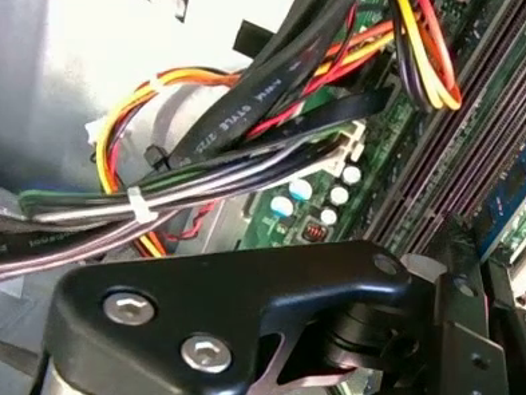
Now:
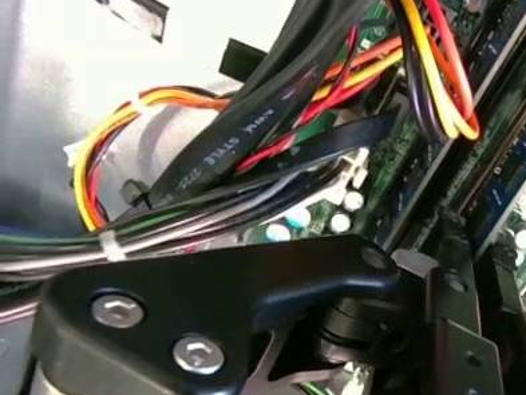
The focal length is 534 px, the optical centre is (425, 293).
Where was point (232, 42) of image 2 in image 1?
[245, 23]
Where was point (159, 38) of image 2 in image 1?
[182, 18]
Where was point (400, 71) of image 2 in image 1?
[393, 55]
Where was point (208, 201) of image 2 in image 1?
[222, 163]
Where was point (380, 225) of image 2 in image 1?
[375, 198]
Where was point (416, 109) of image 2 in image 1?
[405, 80]
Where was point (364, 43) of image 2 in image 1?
[361, 29]
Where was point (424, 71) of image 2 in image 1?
[411, 46]
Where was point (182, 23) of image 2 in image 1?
[202, 5]
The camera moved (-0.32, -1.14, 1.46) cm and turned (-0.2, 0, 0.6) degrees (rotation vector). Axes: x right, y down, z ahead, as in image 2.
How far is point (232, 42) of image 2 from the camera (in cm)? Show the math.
In image 1: (245, 23)
Lens distortion: small
Without the rotation = (245, 23) rotated by (0.2, 0, -0.6) degrees = (242, 23)
Parallax in y = 23 - 42 = -19 px
Pixels from centre = 23 - 293 = -270 px
Depth = (focal length * move down - pixels from centre * move ahead) / parallax = (534 * (-1.14) - (-270) * 1.46) / (-19) = (-608.76 - (-394.2)) / (-19) = -214.56 / (-19) = 11.3 cm
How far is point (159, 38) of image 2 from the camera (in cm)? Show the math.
In image 1: (182, 18)
Lens distortion: small
Without the rotation = (182, 18) rotated by (0.2, 0, -0.6) degrees = (179, 18)
Parallax in x = 179 - 159 = 20 px
Pixels from centre = 179 - 425 = -246 px
Depth = (focal length * move right - pixels from centre * move ahead) / parallax = (534 * (-0.32) - (-246) * 1.46) / 20 = (-170.88 - (-359.16)) / 20 = 188.28 / 20 = 9.4 cm
